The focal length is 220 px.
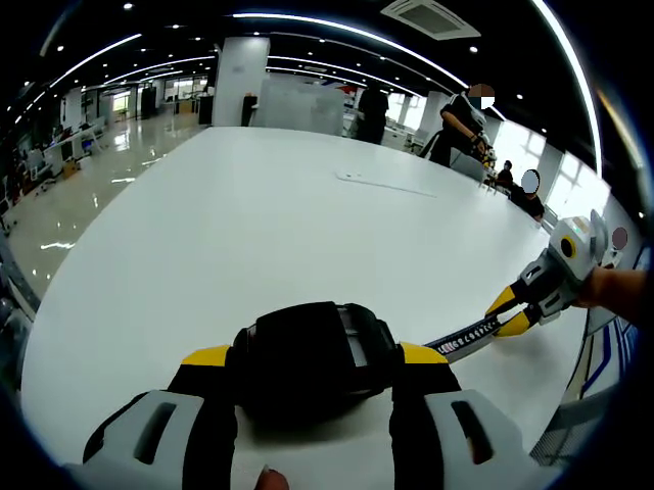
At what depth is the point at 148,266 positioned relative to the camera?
17.5 centimetres

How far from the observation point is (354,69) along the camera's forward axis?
4528mm

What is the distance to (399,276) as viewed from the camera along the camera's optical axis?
24.7cm

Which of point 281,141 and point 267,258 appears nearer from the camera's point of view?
point 267,258

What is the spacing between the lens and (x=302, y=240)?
0.263 metres

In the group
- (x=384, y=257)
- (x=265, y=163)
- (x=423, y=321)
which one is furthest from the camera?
(x=265, y=163)

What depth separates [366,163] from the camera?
0.630 m

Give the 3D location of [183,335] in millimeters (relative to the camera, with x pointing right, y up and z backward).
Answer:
(-112, -70, -137)

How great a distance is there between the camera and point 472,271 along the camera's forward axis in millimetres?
294

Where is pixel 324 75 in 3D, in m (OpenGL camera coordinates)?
(0.045, 5.008, -4.761)

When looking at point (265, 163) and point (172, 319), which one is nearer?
point (172, 319)

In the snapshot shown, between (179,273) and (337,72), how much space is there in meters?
6.856

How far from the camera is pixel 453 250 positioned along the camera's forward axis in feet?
1.078

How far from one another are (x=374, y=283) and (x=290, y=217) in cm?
14.6

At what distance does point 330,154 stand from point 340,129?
0.493m

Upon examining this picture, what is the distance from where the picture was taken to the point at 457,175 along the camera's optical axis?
1.066 m

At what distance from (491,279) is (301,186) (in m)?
0.383

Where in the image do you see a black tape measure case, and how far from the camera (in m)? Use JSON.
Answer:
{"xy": [312, 354], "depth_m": 0.076}
